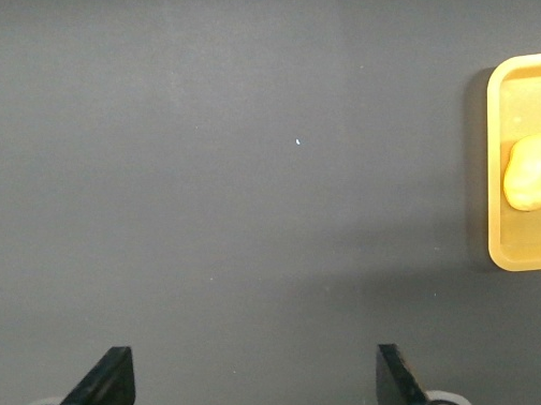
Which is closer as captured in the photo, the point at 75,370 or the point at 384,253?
the point at 384,253

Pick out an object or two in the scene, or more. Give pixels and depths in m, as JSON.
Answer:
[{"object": "tray", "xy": [503, 253], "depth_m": 0.522}]

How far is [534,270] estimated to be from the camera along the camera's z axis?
0.546 meters

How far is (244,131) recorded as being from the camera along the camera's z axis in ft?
1.769

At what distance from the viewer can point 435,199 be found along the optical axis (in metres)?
0.538

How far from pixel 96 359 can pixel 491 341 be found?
0.571m

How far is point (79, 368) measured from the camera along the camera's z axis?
0.615m

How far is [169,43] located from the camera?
527 millimetres

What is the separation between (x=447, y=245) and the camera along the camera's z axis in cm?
54.8

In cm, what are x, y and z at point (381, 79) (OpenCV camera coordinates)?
(13.8, -15.3, 51.7)

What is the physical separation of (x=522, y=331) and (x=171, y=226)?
0.508 meters

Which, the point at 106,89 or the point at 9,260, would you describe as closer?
the point at 106,89

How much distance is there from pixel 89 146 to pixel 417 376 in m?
0.555

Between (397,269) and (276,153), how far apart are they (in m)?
0.226

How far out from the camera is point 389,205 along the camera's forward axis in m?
0.543

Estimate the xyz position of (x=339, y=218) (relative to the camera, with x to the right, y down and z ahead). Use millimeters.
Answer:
(92, 21, 550)

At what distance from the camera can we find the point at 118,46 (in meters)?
0.531
